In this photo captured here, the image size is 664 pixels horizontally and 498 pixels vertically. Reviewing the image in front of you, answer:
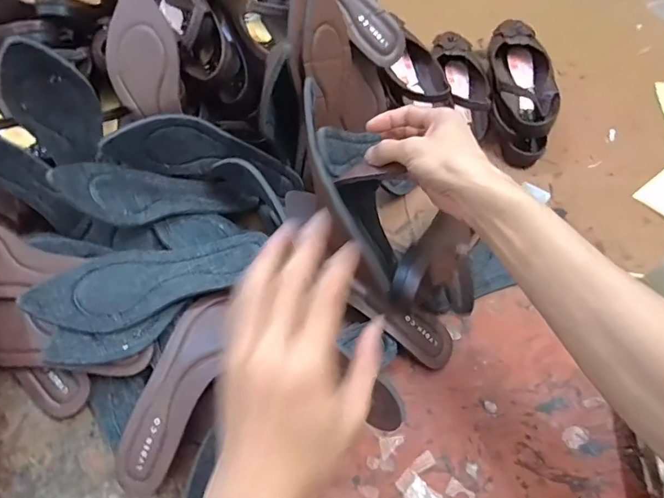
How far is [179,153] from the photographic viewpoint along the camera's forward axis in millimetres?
533

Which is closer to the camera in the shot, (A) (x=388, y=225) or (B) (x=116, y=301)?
(B) (x=116, y=301)

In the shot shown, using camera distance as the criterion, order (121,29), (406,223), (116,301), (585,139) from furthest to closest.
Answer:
(585,139) > (406,223) > (121,29) > (116,301)

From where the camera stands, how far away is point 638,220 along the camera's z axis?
0.636 m

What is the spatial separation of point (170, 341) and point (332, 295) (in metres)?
0.261

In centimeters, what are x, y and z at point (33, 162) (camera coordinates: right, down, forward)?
(-34.5, -10.0, 49.5)

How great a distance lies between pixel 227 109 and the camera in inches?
24.18

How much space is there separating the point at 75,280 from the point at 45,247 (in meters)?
0.078

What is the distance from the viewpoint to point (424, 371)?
50.0 centimetres

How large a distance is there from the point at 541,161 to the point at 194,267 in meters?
0.532

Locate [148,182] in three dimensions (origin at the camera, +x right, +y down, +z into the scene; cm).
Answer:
(-22.5, -8.1, 52.8)

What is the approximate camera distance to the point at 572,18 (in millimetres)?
912

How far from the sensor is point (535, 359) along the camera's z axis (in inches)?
20.21

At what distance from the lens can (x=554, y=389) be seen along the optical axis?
50.0cm

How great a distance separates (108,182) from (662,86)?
0.920m

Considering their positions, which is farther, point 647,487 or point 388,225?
point 388,225

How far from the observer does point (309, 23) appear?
0.490 m

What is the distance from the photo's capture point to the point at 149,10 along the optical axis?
0.500 meters

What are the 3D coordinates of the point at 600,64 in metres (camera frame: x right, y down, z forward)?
(0.483, -0.333, 0.818)

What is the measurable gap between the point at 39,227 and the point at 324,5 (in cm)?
46.7

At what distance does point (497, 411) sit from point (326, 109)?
403mm

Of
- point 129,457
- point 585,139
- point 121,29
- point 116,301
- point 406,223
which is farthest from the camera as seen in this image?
point 585,139

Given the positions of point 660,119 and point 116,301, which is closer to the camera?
point 116,301
